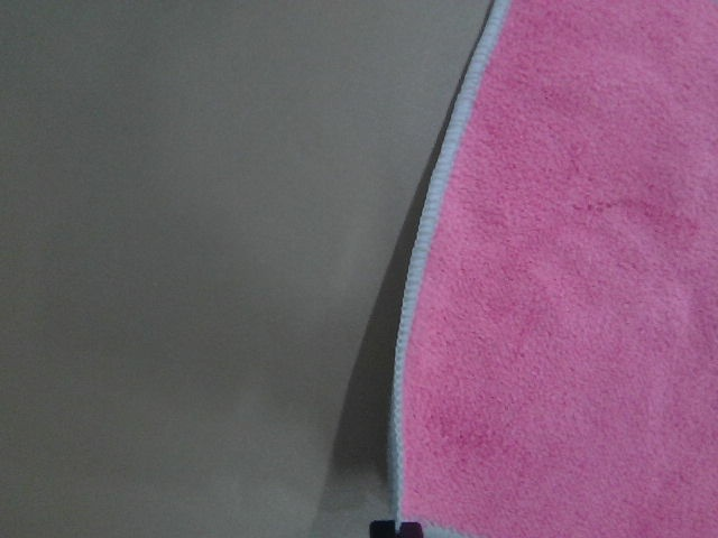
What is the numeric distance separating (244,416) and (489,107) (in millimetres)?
144

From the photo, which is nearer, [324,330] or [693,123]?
[324,330]

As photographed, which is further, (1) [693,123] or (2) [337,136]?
(1) [693,123]

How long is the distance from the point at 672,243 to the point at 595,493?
104 millimetres

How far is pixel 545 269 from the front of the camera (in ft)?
0.648

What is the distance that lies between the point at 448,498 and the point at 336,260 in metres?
0.095

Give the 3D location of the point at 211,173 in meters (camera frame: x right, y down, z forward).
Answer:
(-0.050, -0.033, 0.177)

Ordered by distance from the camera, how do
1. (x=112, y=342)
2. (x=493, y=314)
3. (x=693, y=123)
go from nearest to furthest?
(x=112, y=342)
(x=493, y=314)
(x=693, y=123)

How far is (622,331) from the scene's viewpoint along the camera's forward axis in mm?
203

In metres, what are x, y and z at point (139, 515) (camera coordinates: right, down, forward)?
(-0.072, 0.080, 0.169)

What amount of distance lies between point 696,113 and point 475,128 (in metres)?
0.100

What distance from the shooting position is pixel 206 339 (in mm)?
175

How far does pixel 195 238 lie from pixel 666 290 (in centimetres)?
18.2

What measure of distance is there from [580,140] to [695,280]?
2.96 inches

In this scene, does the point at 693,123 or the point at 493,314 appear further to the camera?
the point at 693,123

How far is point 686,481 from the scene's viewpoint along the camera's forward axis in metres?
0.206

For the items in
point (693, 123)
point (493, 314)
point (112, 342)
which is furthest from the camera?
point (693, 123)

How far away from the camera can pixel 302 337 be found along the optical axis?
18.1 centimetres

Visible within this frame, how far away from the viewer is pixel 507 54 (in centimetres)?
19.9

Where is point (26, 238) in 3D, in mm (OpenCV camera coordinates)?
(-106, -11, 165)

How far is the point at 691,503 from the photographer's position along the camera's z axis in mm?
206

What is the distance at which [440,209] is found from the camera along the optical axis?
0.626 ft

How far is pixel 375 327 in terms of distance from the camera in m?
0.186
